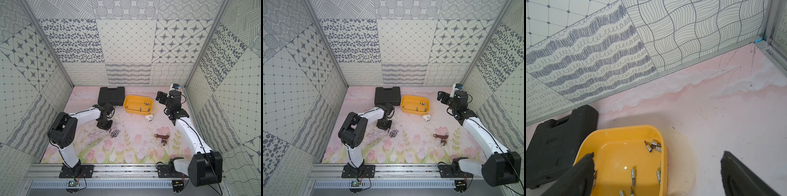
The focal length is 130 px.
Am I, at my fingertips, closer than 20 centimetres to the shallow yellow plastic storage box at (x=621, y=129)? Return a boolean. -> False
